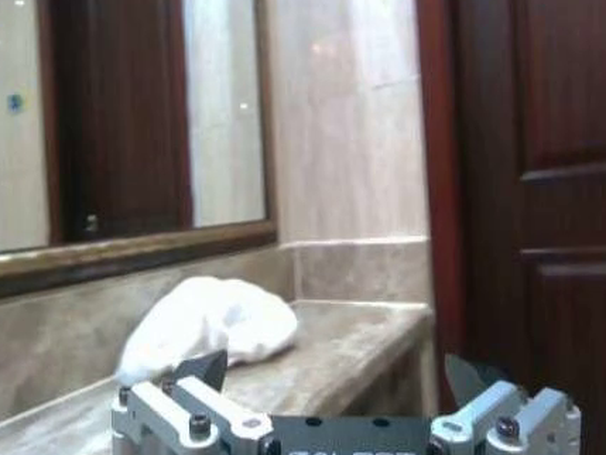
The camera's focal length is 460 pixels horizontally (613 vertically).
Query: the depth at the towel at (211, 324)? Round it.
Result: About 77 cm from the camera.
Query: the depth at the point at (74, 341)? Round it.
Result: About 73 cm from the camera.
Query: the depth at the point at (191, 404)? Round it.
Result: About 16 cm from the camera.
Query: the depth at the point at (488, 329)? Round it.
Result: About 115 cm from the camera.
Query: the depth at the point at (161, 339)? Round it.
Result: About 77 cm from the camera.
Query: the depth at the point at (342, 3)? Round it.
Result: About 122 cm from the camera.
